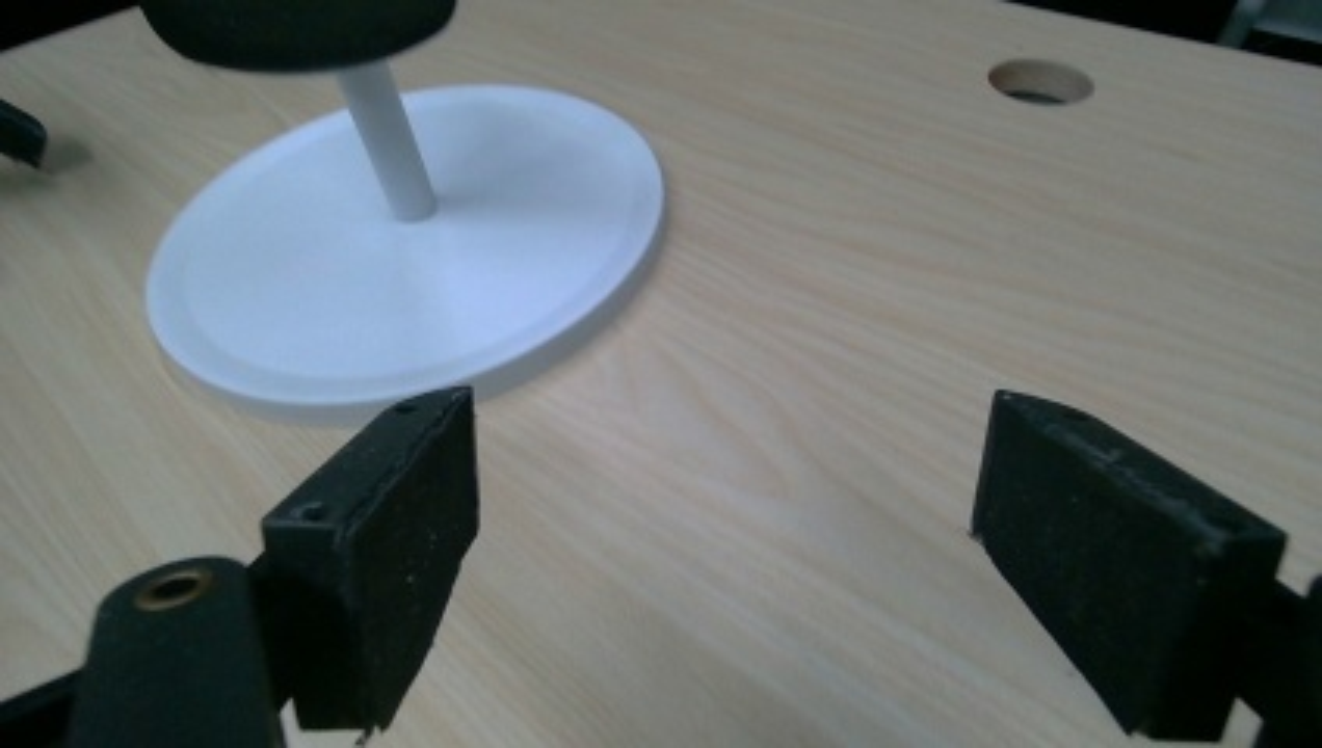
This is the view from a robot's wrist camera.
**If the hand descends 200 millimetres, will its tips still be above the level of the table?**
No.

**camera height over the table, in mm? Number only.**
176

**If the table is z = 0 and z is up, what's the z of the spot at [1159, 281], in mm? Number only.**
0

